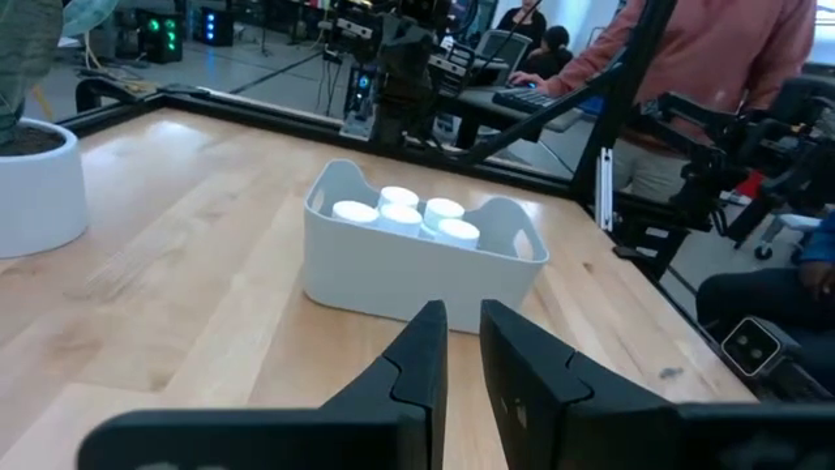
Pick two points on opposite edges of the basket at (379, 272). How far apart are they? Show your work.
True span ≈ 17.8 cm
Edge pixels: (306, 225), (533, 279)
Span in the image = √((533 − 306)² + (279 − 225)²) = 233 px
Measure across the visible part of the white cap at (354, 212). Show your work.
True span ≈ 3.7 cm
Edge pixels: (333, 207), (377, 218)
Span in the image = √((377 − 333)² + (218 − 207)²) = 45 px
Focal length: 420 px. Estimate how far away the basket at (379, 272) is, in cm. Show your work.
Depth = focal length × true span / span in the image = 420 × 17.8 / 233 = 32.1 cm
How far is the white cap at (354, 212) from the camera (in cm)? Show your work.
Depth = focal length × true span / span in the image = 420 × 3.7 / 45 = 34.5 cm
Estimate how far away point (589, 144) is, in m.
0.761
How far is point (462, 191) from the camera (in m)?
0.675
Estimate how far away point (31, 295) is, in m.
0.278
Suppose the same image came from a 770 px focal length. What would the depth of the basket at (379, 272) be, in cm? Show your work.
Depth = focal length × true span / span in the image = 770 × 17.8 / 233 = 58.8 cm
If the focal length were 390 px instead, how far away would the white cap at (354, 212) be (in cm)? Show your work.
Depth = focal length × true span / span in the image = 390 × 3.7 / 45 = 32.1 cm
